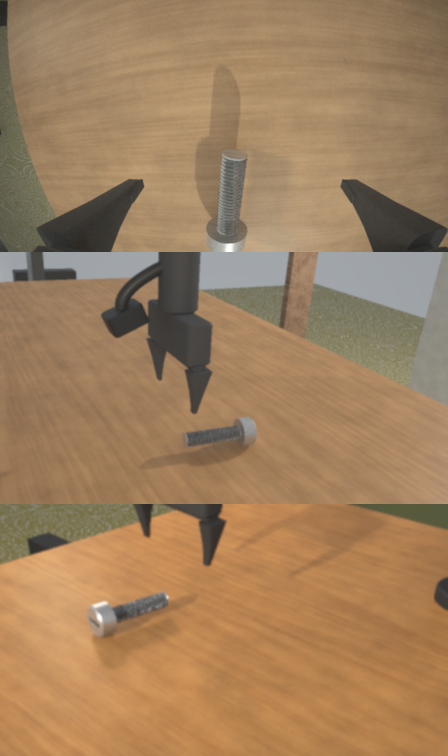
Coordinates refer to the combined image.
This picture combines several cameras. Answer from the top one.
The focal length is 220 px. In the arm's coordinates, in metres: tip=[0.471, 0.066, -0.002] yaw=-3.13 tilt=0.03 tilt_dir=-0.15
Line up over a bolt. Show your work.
Bolt: pixel (228, 206)
Where the gripper would land: (245, 129)
Error right in the image: about -0.013 m
Error up in the image: about -0.054 m
Image right, in the arm's axes = (cos(yaw), sin(yaw)) = (cos(-3.13), sin(-3.13)) = (-1.000, -0.012)
Image up, in the arm's axes = (-sin(yaw), cos(yaw)) = (0.012, -1.000)
Move = error right * image right + error up * image up = -0.013 * (-1.000, -0.012) + (-0.054) * (0.012, -1.000) = (0.012, 0.054) m
Target = tip + move = (0.471, 0.066) + (0.012, 0.054) = (0.483, 0.120) m
Length of the move = sqrt(0.012^2 + 0.054^2) = 0.055 m
Lined up already (within 0.02 m)? 0.055 >= 0.02, so no
